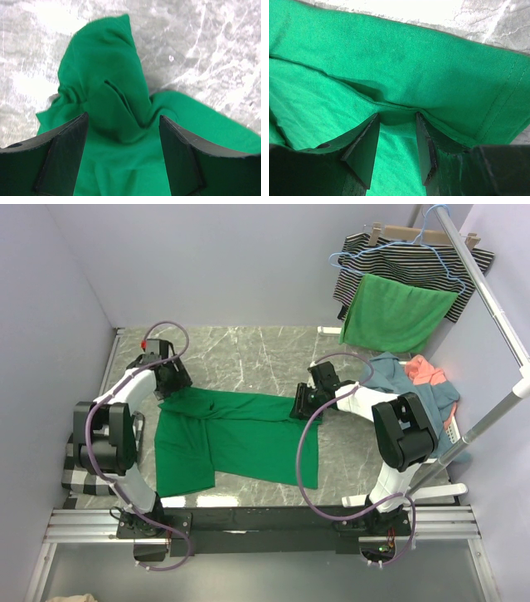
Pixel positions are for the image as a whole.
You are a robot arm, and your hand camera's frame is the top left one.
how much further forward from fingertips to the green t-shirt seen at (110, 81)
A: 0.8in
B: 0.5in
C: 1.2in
C

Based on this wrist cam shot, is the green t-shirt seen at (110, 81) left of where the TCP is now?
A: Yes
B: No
A

